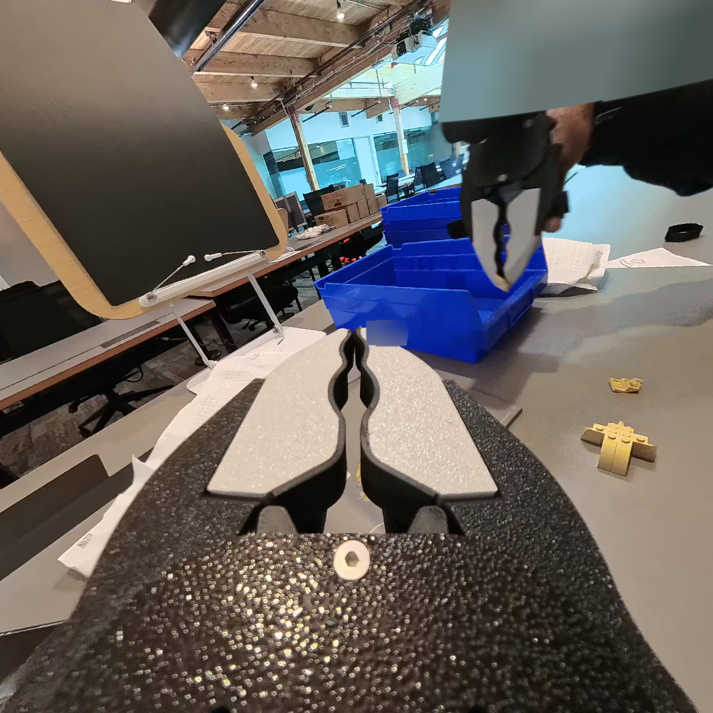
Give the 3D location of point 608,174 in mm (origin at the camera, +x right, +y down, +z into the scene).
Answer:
(1305, -942, 1550)

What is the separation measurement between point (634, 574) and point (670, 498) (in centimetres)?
6.5

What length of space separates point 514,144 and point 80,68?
0.592 m

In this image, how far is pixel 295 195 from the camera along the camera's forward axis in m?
2.866

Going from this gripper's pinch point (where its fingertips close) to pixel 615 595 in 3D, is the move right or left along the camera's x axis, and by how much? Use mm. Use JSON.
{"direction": "right", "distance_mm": 43}

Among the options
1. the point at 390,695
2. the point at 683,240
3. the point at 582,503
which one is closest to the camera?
the point at 390,695

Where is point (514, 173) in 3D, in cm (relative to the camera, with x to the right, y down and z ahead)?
(14.5, -16.8, 27.5)

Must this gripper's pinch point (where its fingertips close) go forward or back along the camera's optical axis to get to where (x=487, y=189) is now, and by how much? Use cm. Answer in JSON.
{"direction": "forward", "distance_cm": 15.5}

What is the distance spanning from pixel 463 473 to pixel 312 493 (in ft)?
0.113

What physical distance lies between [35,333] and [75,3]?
7.270 feet

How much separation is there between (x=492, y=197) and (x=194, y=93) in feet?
1.727

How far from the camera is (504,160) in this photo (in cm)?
27.9

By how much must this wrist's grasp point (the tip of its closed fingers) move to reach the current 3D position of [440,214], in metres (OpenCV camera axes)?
(0.189, -0.308, 0.529)

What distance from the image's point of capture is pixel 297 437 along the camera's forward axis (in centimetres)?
7.5

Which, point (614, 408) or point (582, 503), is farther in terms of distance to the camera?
point (614, 408)

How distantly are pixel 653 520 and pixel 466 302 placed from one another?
222 mm

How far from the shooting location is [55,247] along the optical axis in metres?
0.388

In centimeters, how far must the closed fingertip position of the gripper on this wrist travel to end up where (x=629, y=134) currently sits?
36.1

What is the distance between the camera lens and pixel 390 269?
24.47 inches

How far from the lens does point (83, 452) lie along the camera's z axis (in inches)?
16.71

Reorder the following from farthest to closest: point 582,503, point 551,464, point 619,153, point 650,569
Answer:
1. point 619,153
2. point 551,464
3. point 582,503
4. point 650,569

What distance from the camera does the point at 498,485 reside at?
65mm

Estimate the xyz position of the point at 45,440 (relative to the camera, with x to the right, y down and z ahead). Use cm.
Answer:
(-233.6, 63.2, 224.7)

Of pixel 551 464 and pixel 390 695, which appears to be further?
pixel 551 464

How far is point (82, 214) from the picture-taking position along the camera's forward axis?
40.2cm

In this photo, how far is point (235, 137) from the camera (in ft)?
1.712

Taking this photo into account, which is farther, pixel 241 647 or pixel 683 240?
pixel 683 240
